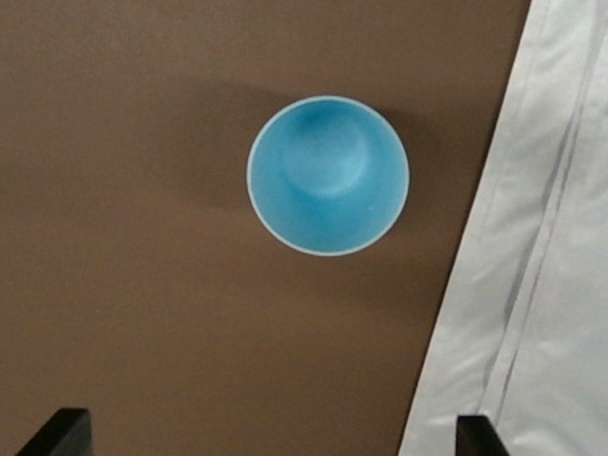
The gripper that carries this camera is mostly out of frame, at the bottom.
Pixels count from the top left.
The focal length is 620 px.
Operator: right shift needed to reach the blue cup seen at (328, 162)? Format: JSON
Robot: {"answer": true}
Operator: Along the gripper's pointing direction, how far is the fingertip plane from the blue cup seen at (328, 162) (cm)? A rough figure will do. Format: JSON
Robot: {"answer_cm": 21}
